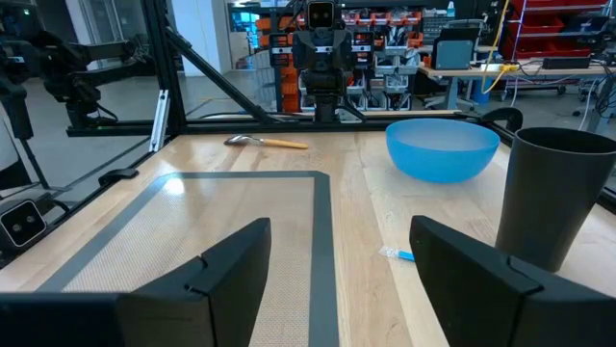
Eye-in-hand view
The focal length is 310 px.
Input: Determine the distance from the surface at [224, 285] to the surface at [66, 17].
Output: It's about 589.7 cm.
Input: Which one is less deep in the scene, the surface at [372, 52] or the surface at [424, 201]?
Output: The surface at [424, 201] is nearer.
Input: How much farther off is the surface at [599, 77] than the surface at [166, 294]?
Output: Roughly 203.2 cm farther from the camera.
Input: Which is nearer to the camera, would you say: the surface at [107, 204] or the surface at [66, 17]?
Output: The closer one is the surface at [107, 204].
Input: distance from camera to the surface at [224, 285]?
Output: It's roughly 6.5 cm from the lens.
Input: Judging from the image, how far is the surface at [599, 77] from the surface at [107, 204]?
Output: I get 287.2 cm.
